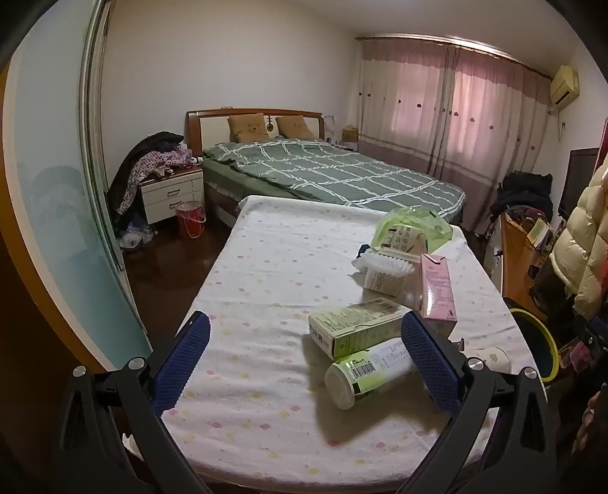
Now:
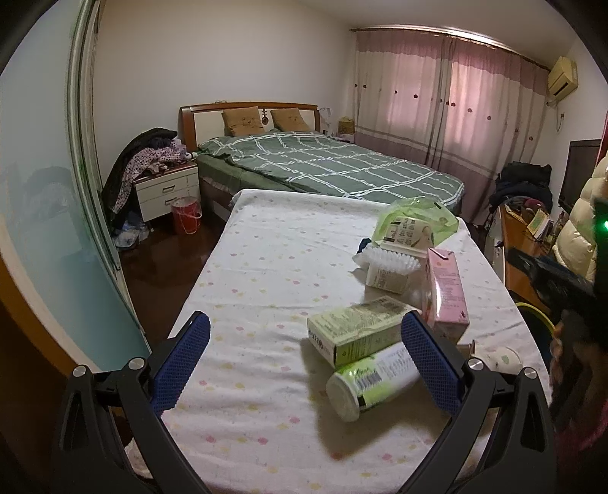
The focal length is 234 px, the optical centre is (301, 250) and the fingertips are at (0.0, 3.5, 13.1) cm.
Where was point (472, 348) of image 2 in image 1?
[462, 346]
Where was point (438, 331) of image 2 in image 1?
[429, 329]
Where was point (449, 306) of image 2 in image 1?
[438, 305]
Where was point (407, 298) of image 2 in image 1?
[401, 300]
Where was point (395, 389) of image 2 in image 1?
[387, 379]
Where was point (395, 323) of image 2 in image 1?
[389, 321]
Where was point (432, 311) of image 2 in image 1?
[423, 310]
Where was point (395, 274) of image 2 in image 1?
[390, 277]
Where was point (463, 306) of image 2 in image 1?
[451, 306]
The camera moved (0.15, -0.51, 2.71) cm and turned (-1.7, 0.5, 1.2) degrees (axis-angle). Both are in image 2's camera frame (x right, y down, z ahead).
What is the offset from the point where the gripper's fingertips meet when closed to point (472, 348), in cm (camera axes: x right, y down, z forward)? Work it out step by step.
In image 1: (462, 346)
Lens distortion: too large to triangulate
Depth ~ 19.6 cm
Right of the camera ~ 19.5 cm
Down from the camera ~ 11.2 cm
Offset = (right, down, depth) - fingertips = (19.5, 11.2, 19.6) - (0.0, 3.5, 13.1) = (19.5, 7.7, 6.5) cm
Would the fingertips close on that exact spot? no
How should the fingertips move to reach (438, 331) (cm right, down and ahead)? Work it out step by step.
In image 1: (429, 329)
Lens distortion: too large to triangulate
Depth ~ 19.0 cm
Right of the camera ~ 13.3 cm
Down from the camera ~ 7.9 cm
Offset = (right, down, depth) - fingertips = (13.3, 7.9, 19.0) - (0.0, 3.5, 13.1) = (13.3, 4.4, 5.9) cm
Would the fingertips close on that exact spot? no
